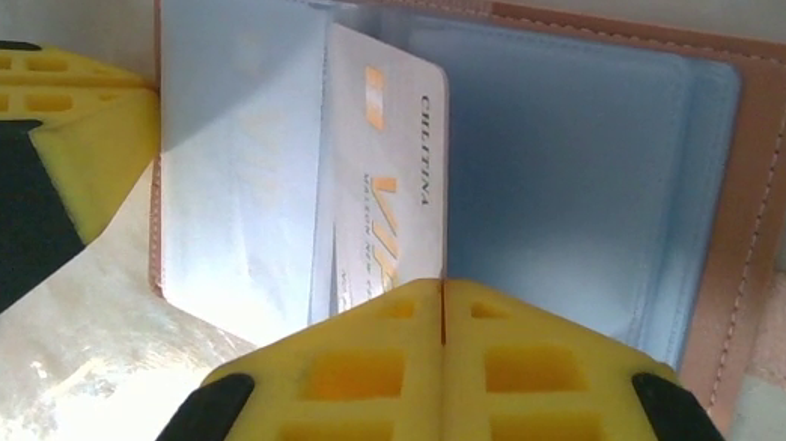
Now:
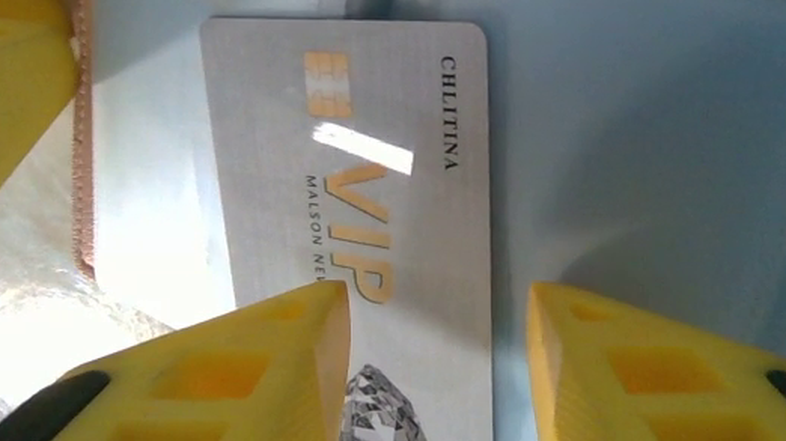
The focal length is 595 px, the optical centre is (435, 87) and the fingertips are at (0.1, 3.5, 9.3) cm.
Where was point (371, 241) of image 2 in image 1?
[388, 247]
